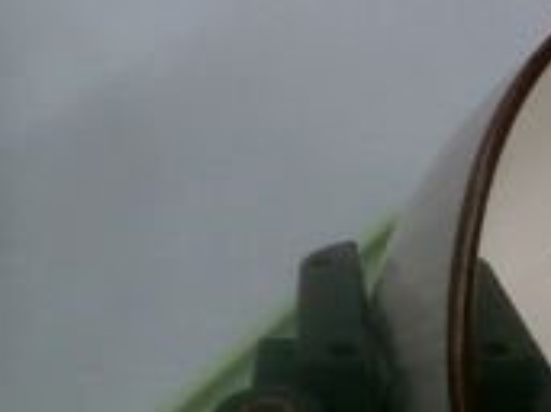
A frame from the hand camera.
Seen from the camera, the point at <233, 130> lies at a depth of 7.2 inches.
Between the point at <523, 217> and the point at <56, 217>, the one that lies farther from the camera is the point at <56, 217>.
Seen from the camera, the point at <162, 310> lies at a depth of 6.3 inches.
The direct distance between the point at <162, 310> and the point at <233, 130> works out to 2.0 inches.
